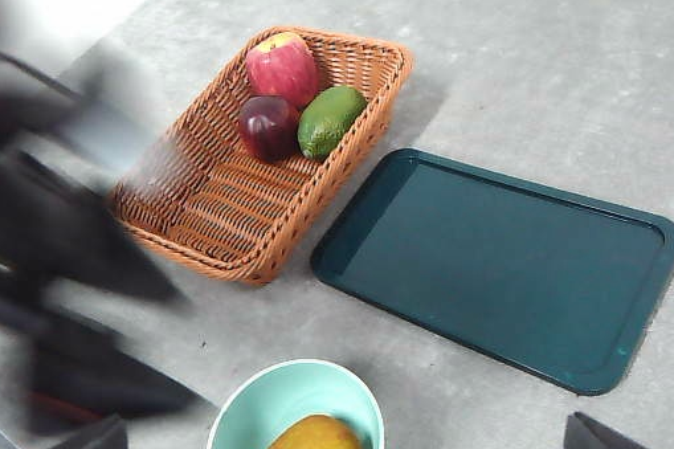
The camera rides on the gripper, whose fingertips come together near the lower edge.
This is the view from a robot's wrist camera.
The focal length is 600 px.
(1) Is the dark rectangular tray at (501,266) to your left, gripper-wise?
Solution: no
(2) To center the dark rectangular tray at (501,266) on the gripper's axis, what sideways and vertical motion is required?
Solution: right 12.4 centimetres, down 8.4 centimetres
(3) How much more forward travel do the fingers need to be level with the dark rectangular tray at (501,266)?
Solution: 34.7 centimetres
